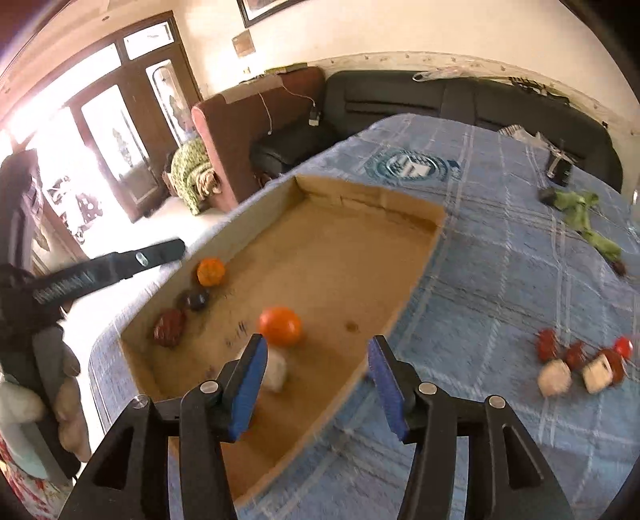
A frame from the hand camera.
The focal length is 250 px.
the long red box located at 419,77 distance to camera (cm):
Not in view
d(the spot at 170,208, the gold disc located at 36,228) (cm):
Not in the image
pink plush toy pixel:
Not in the image
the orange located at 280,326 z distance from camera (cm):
17.4
